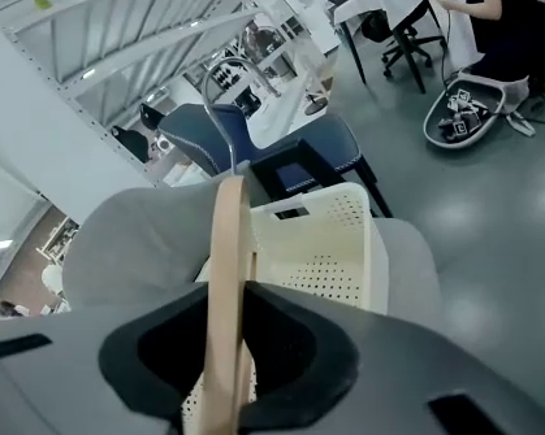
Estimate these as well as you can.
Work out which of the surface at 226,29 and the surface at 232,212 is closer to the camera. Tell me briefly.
The surface at 232,212, by the look of it.
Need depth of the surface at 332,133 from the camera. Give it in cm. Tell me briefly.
62.9 centimetres.
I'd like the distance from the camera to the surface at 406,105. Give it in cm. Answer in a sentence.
The surface at 406,105 sits about 107.9 centimetres away.
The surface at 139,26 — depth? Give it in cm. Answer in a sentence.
It's roughly 78.2 centimetres from the lens.
